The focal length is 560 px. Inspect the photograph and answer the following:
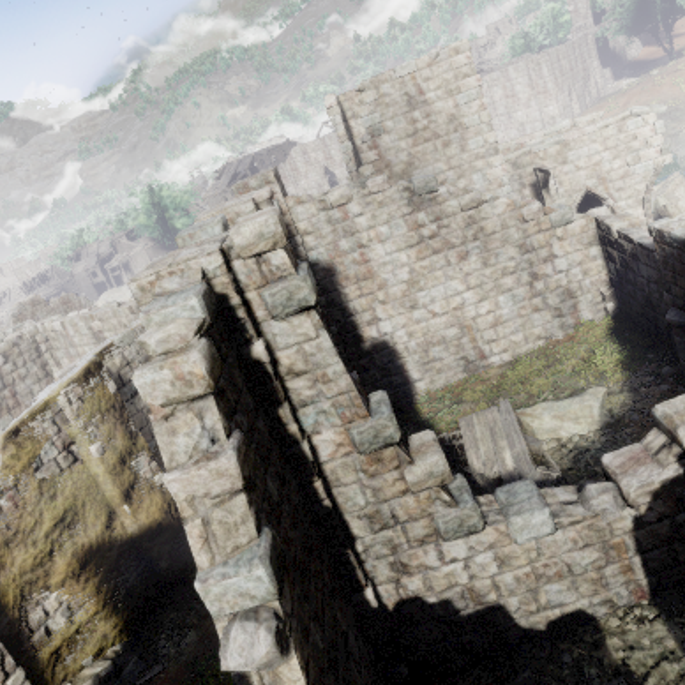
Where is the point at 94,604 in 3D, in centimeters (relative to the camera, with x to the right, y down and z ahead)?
(-585, 607, 1402)

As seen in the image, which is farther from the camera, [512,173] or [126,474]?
[512,173]

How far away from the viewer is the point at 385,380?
18.5 m

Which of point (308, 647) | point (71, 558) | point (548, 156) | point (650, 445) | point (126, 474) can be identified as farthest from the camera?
point (548, 156)

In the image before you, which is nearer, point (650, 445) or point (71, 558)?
point (650, 445)

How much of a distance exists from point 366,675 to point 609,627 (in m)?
4.15

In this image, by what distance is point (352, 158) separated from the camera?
79.7 feet

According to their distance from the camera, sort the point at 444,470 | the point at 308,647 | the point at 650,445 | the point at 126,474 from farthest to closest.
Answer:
the point at 126,474 > the point at 650,445 > the point at 444,470 > the point at 308,647

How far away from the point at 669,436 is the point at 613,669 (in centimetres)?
359

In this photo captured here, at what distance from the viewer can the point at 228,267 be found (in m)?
7.47

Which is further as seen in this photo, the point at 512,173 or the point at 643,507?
the point at 512,173

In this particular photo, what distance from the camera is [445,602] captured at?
970cm

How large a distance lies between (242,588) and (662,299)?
13246mm

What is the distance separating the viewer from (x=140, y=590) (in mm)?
15077

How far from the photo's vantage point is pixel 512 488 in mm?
9705

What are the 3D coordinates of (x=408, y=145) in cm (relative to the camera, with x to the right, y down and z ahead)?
(247, -743, 2048)

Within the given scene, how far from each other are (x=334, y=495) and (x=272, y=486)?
6.60ft

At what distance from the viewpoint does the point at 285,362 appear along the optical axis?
26.7ft

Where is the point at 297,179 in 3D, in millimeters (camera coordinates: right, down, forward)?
(-5062, -18409, 61272)

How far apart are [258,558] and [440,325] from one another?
1288 cm

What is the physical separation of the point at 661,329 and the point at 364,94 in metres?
12.5

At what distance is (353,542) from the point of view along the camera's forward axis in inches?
364

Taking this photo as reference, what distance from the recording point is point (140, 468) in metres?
15.1
